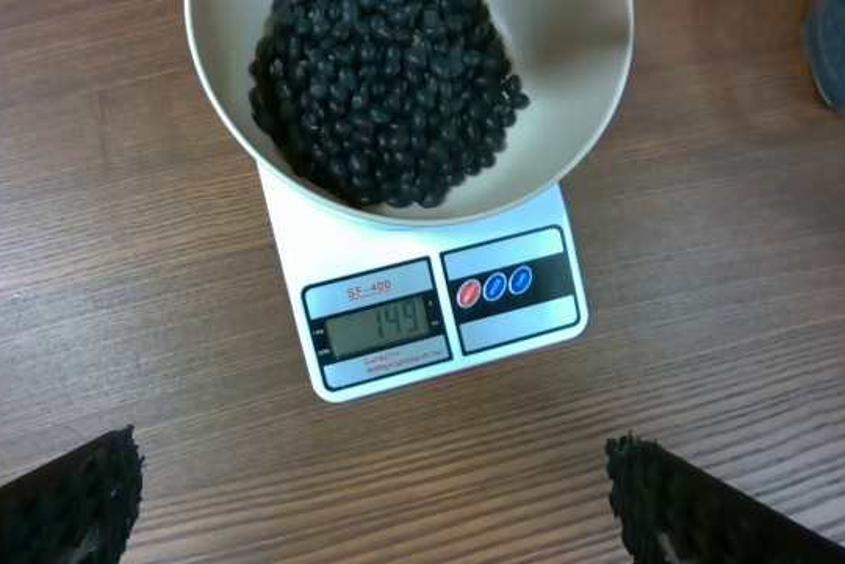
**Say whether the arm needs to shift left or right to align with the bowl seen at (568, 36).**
right

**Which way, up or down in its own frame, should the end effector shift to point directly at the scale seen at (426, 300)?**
down

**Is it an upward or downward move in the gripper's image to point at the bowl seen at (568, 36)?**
up

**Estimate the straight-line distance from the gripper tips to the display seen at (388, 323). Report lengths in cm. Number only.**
16.6

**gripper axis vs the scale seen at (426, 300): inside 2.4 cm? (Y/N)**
N

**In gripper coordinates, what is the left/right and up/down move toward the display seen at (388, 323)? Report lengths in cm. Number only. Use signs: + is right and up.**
[0.1, -6.1]

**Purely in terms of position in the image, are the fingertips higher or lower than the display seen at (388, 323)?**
lower

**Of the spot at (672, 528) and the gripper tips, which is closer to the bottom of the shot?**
the spot at (672, 528)

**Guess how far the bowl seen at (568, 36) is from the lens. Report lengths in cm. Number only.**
22.6

